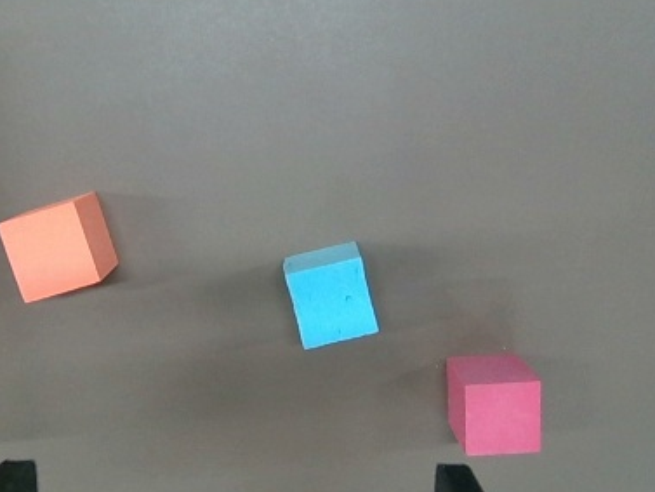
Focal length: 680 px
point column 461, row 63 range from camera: 529 mm.
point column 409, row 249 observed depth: 557 mm.
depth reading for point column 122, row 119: 519 mm.
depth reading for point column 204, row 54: 514 mm.
